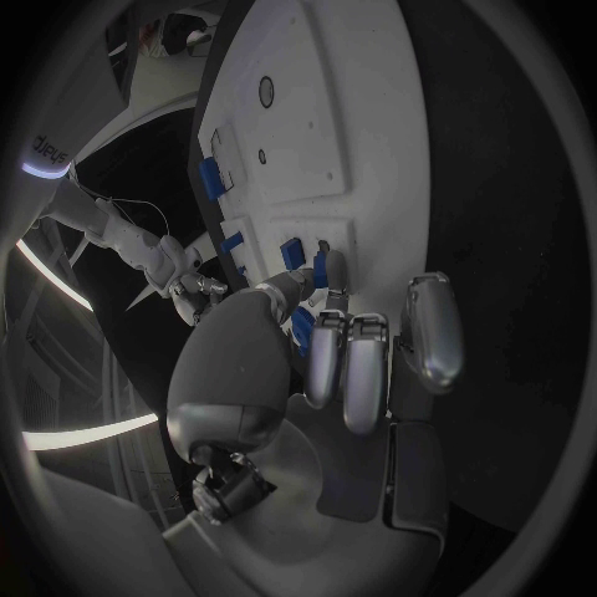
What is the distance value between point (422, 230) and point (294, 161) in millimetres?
99

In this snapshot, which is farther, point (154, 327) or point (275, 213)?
point (154, 327)

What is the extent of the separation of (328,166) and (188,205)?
1570mm

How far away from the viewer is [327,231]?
0.406 feet

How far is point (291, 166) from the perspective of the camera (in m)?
0.117

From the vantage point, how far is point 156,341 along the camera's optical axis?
1058mm

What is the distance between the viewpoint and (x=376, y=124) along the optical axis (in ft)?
0.220

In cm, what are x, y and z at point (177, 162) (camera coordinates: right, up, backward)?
(-104.3, 94.0, -99.2)

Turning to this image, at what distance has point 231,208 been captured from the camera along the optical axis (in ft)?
0.915

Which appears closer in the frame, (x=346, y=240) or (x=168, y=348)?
(x=346, y=240)

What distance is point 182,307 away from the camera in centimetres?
32.4

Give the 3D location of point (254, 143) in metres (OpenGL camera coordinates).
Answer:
(-0.046, 0.127, -0.136)

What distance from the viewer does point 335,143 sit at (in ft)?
0.272

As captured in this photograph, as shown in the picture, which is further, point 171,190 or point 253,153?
point 171,190

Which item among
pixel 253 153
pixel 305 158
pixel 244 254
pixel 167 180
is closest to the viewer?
pixel 305 158

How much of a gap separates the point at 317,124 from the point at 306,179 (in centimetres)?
3.5

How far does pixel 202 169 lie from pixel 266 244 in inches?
6.55

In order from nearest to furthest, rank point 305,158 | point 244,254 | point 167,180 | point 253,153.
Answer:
point 305,158 → point 253,153 → point 244,254 → point 167,180

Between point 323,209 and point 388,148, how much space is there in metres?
0.065

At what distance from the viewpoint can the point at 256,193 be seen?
7.56 inches

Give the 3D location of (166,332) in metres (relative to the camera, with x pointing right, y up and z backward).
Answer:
(-1.115, -0.211, -1.108)

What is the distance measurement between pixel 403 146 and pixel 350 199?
0.047 meters

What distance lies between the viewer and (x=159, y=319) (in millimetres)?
1062
